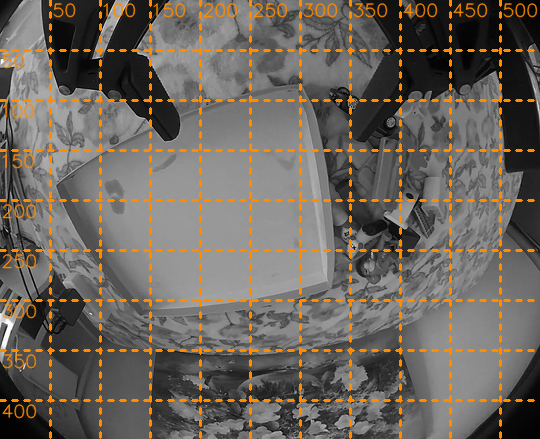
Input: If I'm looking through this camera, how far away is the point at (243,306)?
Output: 0.248m or so.
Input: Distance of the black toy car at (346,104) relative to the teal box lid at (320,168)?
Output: It's about 0.063m.
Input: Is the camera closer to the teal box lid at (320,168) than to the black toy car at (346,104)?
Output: No.
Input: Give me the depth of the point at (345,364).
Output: Approximately 0.339m.
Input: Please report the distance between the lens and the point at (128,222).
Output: About 0.212m.
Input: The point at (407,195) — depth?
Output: Roughly 0.189m.
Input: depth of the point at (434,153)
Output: Approximately 0.207m.
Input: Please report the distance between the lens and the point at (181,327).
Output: Roughly 0.307m from the viewpoint.
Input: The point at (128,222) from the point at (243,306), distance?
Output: Somewhere around 0.181m.
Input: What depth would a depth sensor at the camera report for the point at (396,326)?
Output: It's about 0.401m away.
